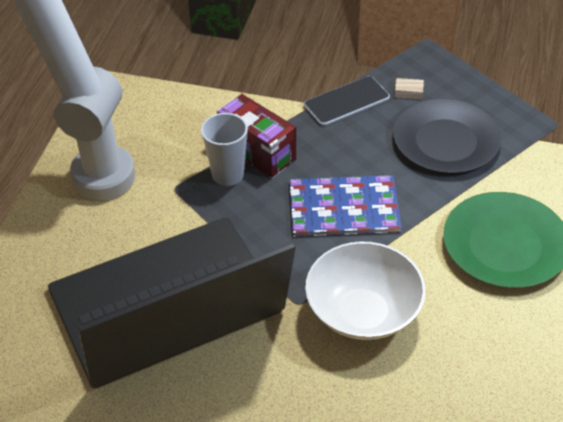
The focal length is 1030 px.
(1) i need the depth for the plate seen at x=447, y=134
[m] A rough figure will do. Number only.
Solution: 1.8
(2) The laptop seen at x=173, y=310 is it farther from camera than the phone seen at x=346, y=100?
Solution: nope
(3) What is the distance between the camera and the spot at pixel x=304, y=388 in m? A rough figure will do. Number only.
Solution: 1.5
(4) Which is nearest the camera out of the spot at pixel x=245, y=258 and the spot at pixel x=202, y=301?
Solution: spot at pixel x=202, y=301
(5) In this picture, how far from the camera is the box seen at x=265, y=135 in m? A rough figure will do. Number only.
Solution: 1.7
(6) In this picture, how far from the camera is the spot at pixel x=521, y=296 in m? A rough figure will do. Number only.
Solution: 1.6
